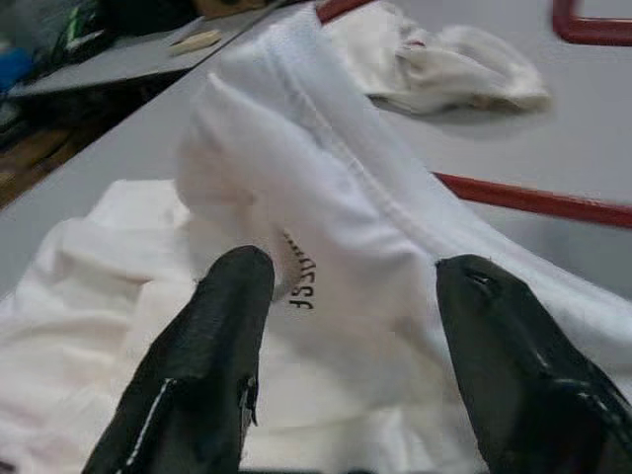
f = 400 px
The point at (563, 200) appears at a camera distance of 11 centimetres.
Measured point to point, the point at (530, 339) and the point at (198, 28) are 106 centimetres apart.
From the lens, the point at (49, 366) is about 24 centimetres away.
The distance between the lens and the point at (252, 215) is 16 centimetres.
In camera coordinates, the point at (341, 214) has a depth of 12 centimetres.
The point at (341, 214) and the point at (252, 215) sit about 5 centimetres from each other.
